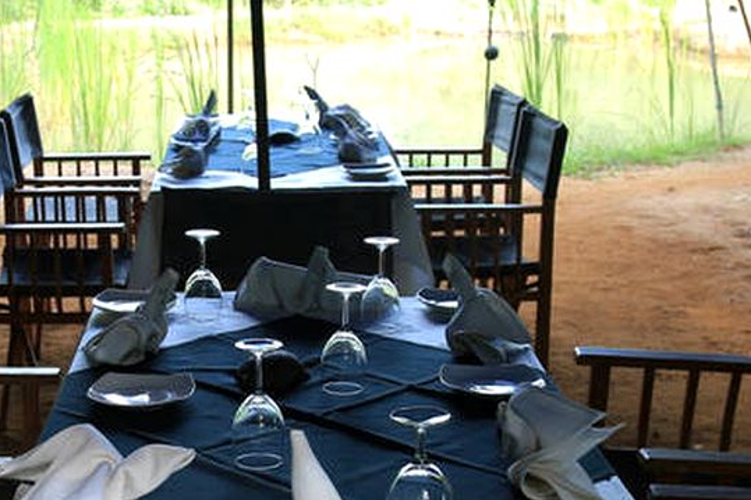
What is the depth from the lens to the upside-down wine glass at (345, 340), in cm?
288.7
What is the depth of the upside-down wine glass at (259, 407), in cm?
255.1
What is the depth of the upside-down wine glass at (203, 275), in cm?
339.3
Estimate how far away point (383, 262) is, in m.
3.328
